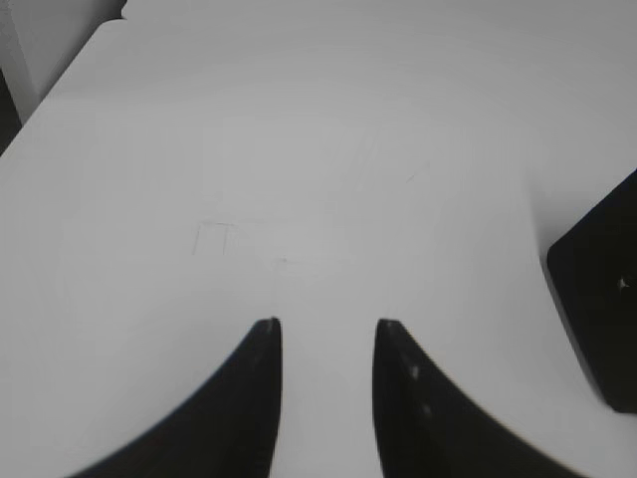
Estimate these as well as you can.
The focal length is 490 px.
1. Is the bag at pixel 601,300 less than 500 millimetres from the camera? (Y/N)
Y
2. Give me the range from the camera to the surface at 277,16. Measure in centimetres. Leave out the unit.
61.5
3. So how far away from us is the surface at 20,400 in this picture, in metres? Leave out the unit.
0.281
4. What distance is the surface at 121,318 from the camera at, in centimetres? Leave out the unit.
32.1
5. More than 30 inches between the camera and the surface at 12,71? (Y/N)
N
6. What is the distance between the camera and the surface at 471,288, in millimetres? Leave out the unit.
368
